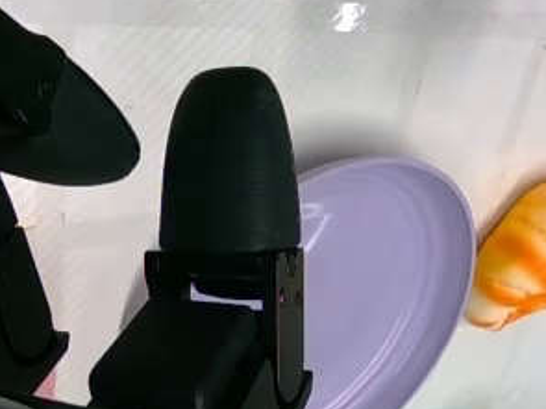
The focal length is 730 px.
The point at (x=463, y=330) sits 0.48 m from the camera.
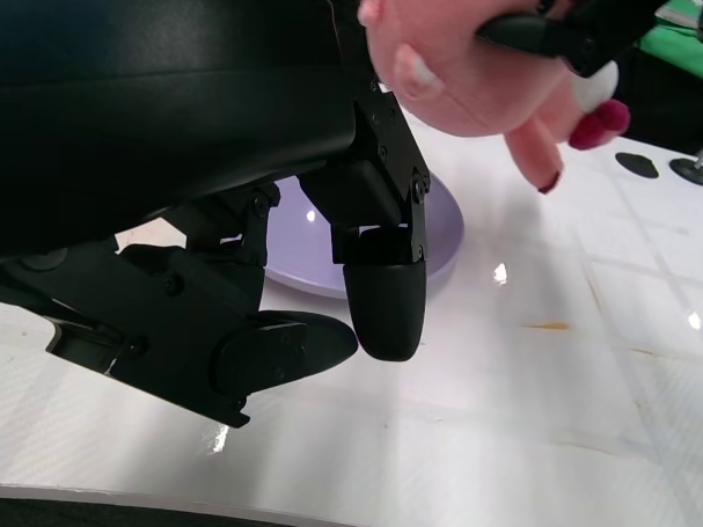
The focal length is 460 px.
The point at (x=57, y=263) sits 0.06 m from the camera.
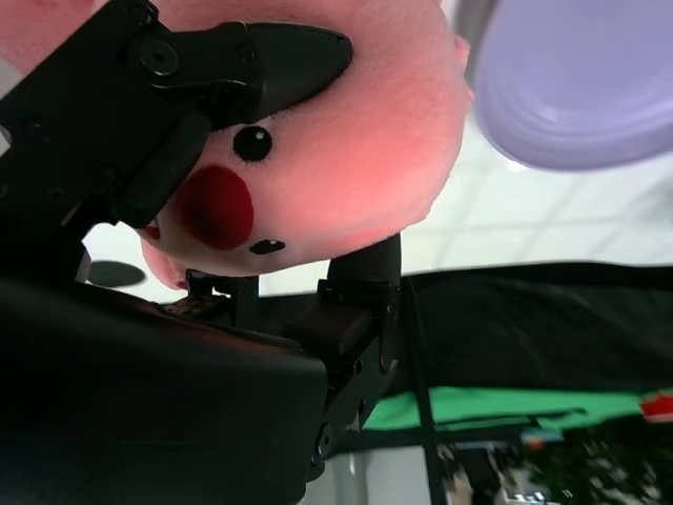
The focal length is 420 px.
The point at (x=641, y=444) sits 3.82 m from the camera.
